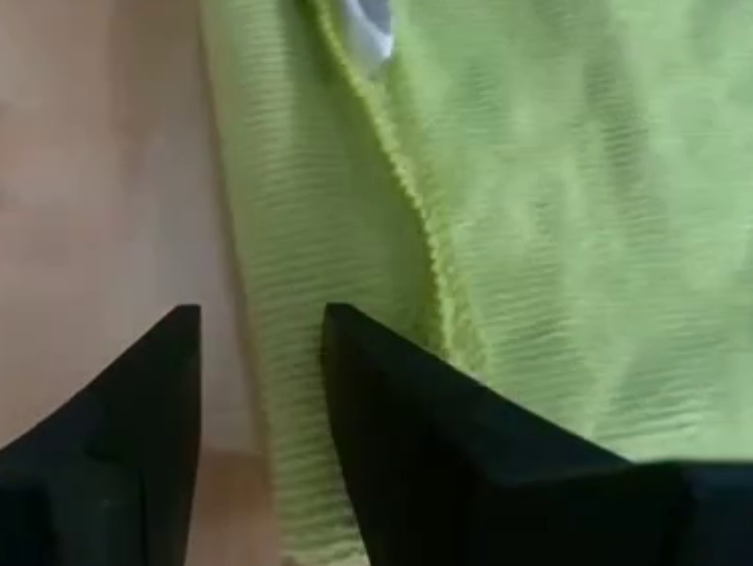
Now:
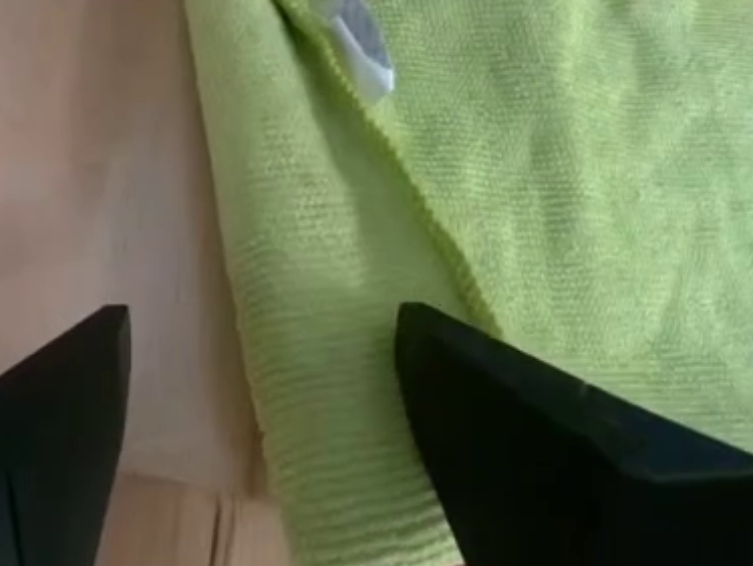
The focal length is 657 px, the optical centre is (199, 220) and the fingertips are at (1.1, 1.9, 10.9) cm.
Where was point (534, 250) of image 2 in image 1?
[600, 187]
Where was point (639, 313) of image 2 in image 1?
[727, 241]
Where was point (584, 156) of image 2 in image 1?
[645, 81]
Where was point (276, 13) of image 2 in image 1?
out of view
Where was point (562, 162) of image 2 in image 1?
[621, 91]
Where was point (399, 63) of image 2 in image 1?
[430, 11]
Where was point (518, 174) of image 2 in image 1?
[574, 109]
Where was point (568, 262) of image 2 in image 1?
[636, 196]
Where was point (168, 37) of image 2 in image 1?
[190, 16]
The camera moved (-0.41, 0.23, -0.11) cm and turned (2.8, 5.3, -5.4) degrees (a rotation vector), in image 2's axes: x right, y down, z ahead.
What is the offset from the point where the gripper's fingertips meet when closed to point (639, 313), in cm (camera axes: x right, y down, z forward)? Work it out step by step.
In image 1: (727, 241)
Lens distortion: small
With the camera's turn undone = (727, 241) rotated by (-2.8, -5.3, 5.4) degrees = (630, 315)
Disparity in x = 630 - 639 = -9 px, too small to triangulate
Depth ≈ 14.8 cm
Right of the camera = (x - centre x) * depth / focal length = (639 - 199) * 14.8 / 657 = 9.9 cm
Down from the camera = (y - centre y) * depth / focal length = (313 - 220) * 14.8 / 657 = 2.1 cm
From the fingertips = (right, down, depth) - fingertips = (9.9, 2.1, 14.8) - (1.1, 1.9, 10.9) = (8.8, 0.2, 3.9) cm
Between the fingers? no
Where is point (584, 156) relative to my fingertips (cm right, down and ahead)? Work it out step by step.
In image 1: (645, 81)
Lens distortion: small, but the point shifts too little to triangulate reliably
Depth ≈ 15.7 cm
Right of the camera = (x - centre x) * depth / focal length = (584 - 199) * 15.7 / 657 = 9.2 cm
Down from the camera = (y - centre y) * depth / focal length = (156 - 220) * 15.7 / 657 = -1.5 cm
From the fingertips = (right, down, depth) - fingertips = (9.2, -1.5, 15.7) - (1.1, 1.9, 10.9) = (8.1, -3.4, 4.8) cm
Between the fingers? no
